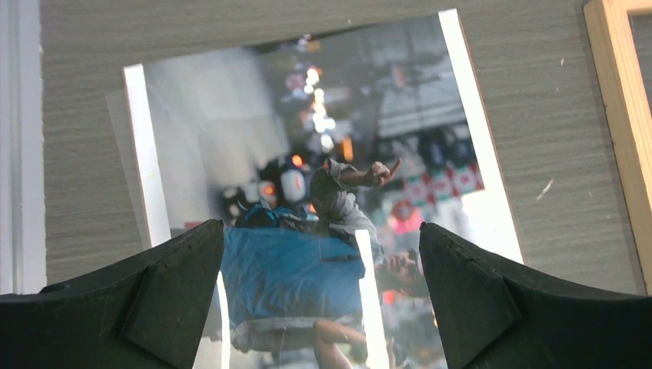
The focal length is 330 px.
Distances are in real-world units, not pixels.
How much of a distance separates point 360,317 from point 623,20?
0.349 metres

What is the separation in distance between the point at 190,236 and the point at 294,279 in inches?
6.37

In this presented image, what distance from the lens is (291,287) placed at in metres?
0.267

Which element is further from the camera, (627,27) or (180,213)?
(627,27)

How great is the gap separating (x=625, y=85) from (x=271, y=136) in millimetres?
310

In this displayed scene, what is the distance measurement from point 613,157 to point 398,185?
0.202 metres

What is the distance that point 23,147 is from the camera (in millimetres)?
274

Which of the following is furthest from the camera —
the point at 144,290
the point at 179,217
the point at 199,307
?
the point at 179,217

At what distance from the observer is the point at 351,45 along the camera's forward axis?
0.292 meters

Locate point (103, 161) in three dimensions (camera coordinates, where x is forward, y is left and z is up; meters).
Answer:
(0.275, 0.186, 0.021)

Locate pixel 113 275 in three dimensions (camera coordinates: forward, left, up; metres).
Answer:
(0.083, 0.053, -0.022)

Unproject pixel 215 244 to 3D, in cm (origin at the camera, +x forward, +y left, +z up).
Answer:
(13.8, 4.6, -2.4)

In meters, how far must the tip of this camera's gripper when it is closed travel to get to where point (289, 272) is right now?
0.132

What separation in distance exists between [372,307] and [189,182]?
180mm

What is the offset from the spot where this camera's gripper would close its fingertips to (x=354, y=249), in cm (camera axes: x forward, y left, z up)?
(12.3, -2.6, -3.4)

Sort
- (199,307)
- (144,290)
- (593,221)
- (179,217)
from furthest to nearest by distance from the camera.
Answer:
(593,221) > (179,217) > (199,307) > (144,290)

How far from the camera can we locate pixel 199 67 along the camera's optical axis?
28.3cm

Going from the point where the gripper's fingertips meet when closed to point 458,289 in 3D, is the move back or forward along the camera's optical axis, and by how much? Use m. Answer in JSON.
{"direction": "back", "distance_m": 0.045}

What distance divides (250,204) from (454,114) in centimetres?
19.1

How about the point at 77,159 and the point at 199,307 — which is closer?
the point at 199,307

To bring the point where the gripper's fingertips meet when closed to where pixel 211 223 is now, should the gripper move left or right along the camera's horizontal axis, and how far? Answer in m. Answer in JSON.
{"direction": "left", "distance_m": 0.045}

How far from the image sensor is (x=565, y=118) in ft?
0.980

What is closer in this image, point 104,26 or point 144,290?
point 144,290

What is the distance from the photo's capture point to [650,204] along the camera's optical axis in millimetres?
278

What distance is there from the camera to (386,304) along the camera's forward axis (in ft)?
0.883

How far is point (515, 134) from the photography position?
0.294m

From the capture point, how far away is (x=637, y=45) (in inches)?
12.22
